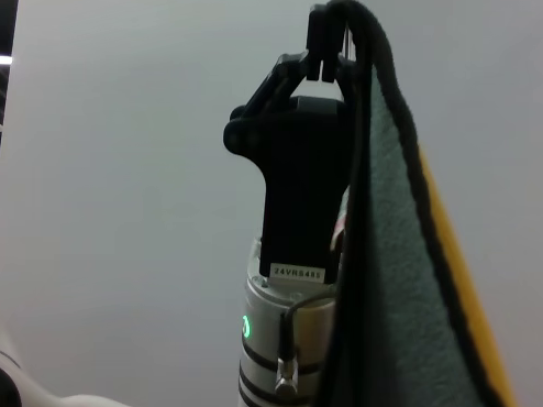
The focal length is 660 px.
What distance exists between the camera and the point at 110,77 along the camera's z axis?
2.474 feet

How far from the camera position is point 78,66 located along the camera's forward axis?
764mm

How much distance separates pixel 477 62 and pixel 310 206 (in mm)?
452

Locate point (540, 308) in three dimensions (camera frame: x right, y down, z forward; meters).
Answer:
(0.257, 0.100, 0.642)

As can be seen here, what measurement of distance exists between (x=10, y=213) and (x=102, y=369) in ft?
0.659

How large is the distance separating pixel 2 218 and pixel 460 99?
20.03 inches

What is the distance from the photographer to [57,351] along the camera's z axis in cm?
69.8

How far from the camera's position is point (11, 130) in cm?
76.3

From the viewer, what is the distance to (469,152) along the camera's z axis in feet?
2.229

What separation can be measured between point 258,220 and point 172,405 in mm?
202

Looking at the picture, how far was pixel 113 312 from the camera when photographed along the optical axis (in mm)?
698

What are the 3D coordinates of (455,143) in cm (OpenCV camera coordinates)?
(18.9, -6.2, 68.3)

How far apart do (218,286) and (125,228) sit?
12.0cm

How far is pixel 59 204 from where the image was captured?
732mm

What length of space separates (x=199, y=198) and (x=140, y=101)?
0.133 meters

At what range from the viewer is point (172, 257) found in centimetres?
70.1

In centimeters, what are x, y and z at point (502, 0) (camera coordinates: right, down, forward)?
(24.8, -21.7, 71.0)

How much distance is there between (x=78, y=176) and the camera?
2.414 feet
